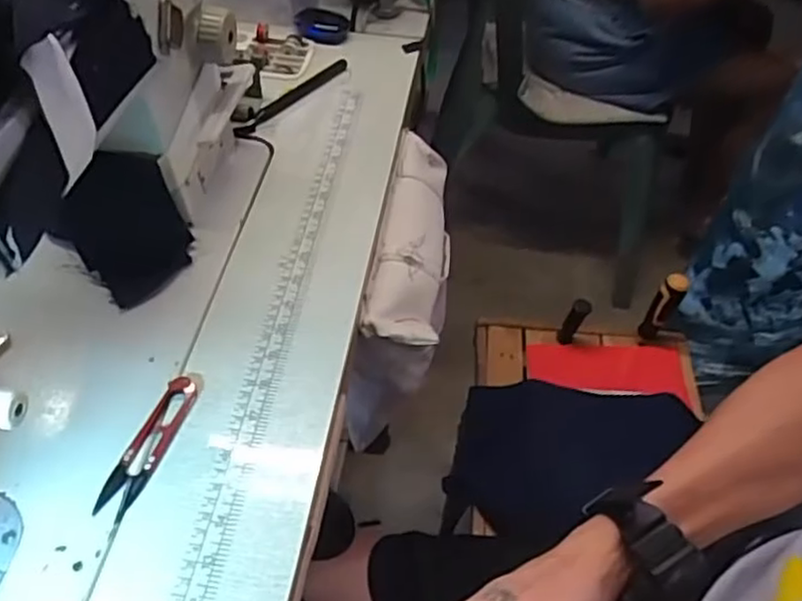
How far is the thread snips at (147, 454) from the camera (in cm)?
46.4
